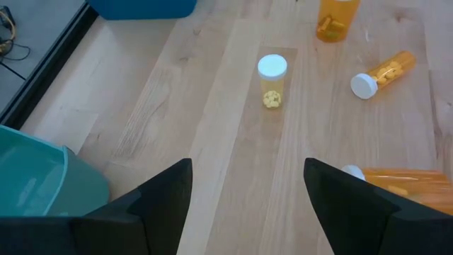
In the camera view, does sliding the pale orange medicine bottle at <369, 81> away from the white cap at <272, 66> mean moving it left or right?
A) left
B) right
B) right
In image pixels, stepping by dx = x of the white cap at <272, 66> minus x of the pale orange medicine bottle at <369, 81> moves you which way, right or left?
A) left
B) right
A) left
